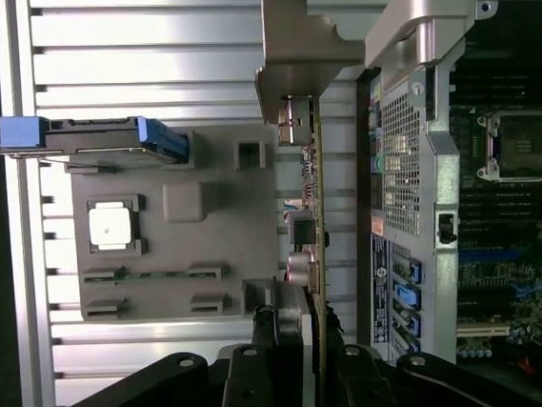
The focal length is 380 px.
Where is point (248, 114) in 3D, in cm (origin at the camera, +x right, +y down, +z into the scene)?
(-2.5, -9.6, 41.0)

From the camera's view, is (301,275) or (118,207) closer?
(301,275)

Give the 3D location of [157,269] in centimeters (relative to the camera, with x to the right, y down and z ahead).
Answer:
(-12.4, 7.2, 41.0)

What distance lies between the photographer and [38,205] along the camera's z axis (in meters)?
0.413

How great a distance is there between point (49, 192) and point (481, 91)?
47.7 centimetres

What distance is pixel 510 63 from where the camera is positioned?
1.268 ft

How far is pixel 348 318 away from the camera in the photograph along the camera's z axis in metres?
0.418

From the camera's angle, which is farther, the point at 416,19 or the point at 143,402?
the point at 416,19

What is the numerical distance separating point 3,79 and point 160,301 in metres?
0.293

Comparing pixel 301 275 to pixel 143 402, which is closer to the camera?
pixel 143 402

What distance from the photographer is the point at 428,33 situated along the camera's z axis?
0.247 metres

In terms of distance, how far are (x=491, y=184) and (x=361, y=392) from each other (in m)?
0.384

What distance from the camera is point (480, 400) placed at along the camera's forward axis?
0.081 m

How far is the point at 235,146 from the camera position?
0.367 m

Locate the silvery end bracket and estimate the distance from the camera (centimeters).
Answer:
[298, 57], 9.8 centimeters

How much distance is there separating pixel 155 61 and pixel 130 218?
0.560 ft

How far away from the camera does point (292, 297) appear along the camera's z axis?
0.130 m

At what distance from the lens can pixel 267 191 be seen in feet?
1.345
